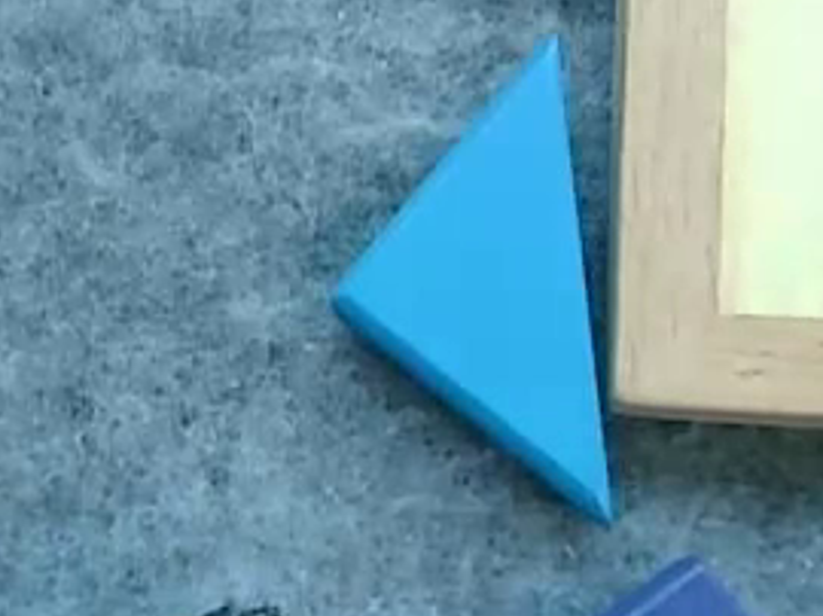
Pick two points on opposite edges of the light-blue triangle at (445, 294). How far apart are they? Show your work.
True span ≈ 2.3 cm
Edges: (336, 306), (585, 279)
Span in the image = √((585 - 336)² + (306 - 279)²) = 250 px
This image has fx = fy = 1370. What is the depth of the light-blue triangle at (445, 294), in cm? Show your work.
Distance from the camera = focal length × true span / span in the image = 1370 × 2.3 / 250 = 12.6 cm
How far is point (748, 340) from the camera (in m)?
0.13
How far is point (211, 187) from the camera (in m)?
0.14
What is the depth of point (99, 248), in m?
0.14
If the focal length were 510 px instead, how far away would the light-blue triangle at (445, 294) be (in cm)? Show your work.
Distance from the camera = focal length × true span / span in the image = 510 × 2.3 / 250 = 4.7 cm
